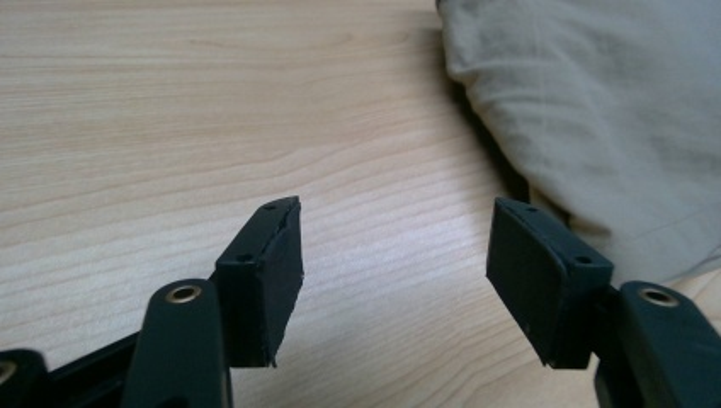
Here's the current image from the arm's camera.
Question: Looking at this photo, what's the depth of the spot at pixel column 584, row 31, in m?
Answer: 0.188 m.

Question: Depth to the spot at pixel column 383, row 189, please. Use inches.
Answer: 6.7 in.

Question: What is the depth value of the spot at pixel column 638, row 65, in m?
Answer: 0.186 m.

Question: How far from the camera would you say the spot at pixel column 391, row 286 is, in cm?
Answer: 14.3 cm.

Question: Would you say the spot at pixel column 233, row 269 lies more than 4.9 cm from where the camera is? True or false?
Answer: True.

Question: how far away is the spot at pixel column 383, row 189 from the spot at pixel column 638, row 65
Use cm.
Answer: 14.7 cm.

